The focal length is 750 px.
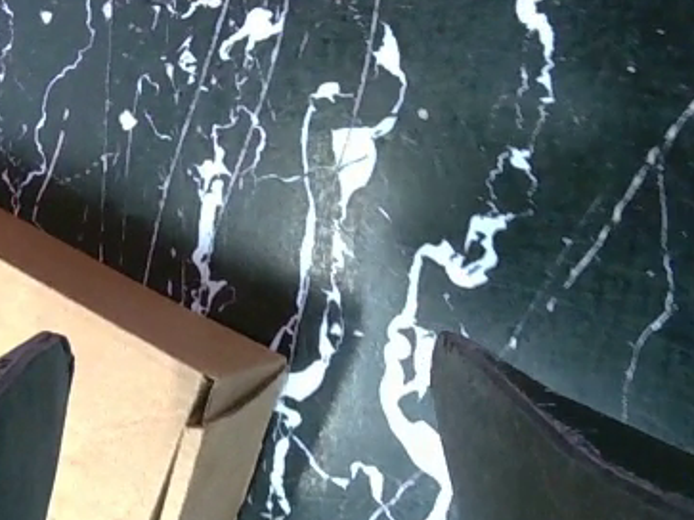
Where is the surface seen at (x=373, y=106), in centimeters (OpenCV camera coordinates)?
(0.7, -4.3, 21.1)

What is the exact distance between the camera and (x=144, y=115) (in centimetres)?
23.9

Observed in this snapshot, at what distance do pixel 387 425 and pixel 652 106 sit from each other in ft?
0.368

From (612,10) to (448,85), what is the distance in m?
0.042

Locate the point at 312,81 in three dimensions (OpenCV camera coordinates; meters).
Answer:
(-0.010, -0.052, 0.216)

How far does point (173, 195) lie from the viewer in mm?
240

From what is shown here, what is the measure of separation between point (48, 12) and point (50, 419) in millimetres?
170

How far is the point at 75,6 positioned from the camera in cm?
24.2

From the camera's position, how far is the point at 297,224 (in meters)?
0.225

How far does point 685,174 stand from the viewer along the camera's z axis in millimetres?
187

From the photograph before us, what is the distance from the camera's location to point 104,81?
24.2 cm

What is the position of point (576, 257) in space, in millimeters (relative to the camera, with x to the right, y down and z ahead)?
(58, -1, 198)

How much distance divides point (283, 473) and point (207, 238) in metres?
0.080

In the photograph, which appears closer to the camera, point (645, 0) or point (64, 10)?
point (645, 0)

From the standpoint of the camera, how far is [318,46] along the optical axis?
214mm

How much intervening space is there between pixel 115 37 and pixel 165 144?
0.129 ft

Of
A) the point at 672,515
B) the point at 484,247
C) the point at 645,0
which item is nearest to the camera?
the point at 672,515

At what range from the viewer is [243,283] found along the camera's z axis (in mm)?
235

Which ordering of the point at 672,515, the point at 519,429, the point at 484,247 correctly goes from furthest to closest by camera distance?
the point at 484,247, the point at 519,429, the point at 672,515

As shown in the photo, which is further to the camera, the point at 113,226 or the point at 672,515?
the point at 113,226

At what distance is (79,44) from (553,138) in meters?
0.155

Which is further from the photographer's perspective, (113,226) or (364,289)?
(113,226)

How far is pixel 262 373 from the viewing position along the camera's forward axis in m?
0.217
